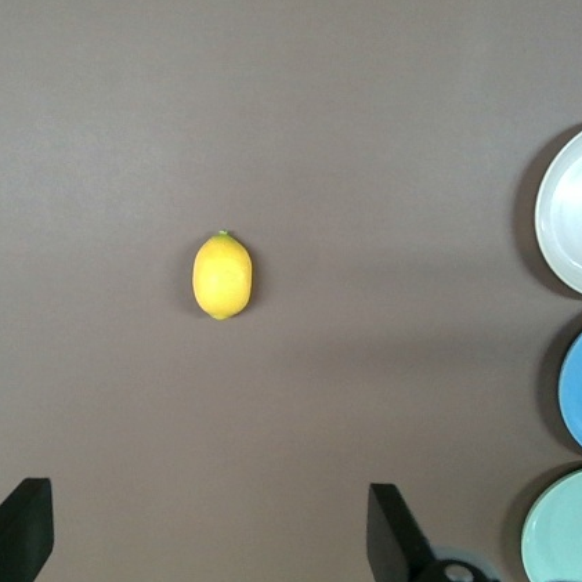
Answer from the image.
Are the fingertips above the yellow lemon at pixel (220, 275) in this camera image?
no
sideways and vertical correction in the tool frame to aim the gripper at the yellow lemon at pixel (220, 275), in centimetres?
1.5 to the left, then 6.1 up
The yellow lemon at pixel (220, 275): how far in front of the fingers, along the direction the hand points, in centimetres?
38.6
